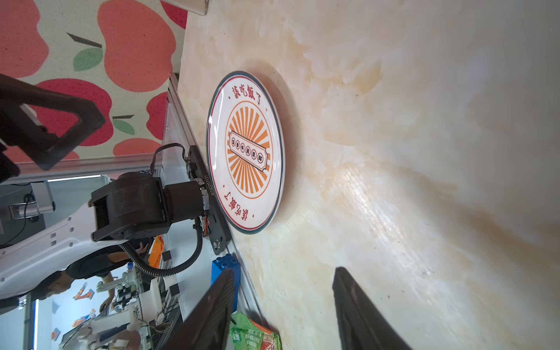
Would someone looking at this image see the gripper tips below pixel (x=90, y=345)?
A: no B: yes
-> A
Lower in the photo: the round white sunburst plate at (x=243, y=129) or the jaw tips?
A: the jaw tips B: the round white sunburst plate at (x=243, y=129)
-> A
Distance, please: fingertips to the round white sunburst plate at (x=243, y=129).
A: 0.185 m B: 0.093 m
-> A
